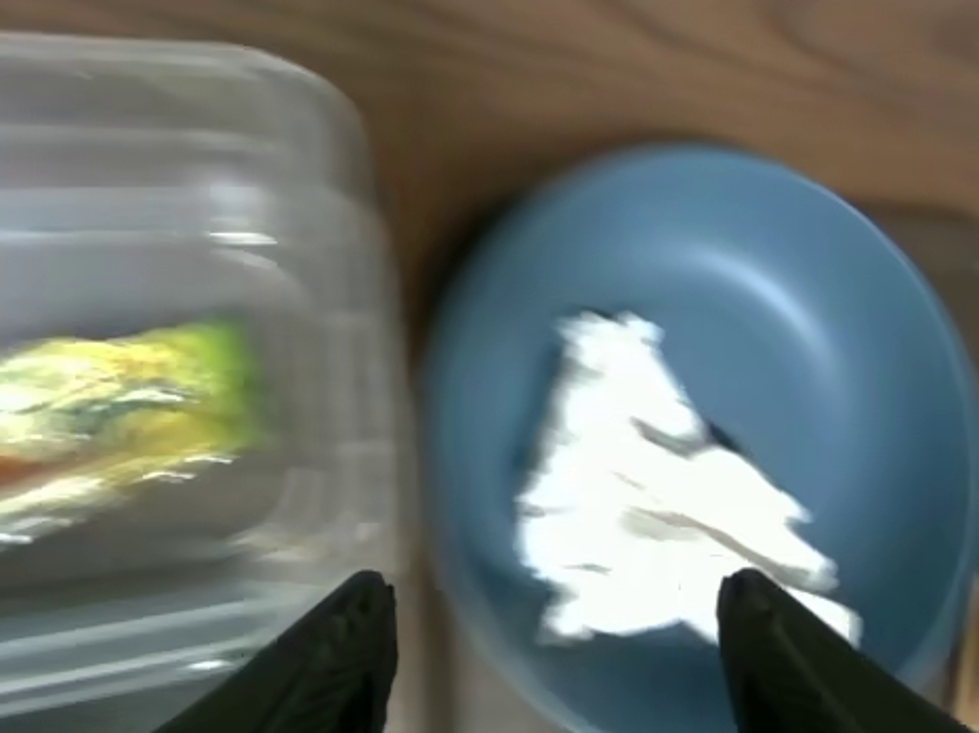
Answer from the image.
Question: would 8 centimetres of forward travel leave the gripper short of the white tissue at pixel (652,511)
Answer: Yes.

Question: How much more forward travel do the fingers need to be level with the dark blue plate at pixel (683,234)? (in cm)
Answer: 18.7

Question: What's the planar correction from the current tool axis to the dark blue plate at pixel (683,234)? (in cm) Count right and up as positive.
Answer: [+5.1, +0.2]

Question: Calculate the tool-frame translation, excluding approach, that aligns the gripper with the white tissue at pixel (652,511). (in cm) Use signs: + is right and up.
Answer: [+3.5, -7.3]

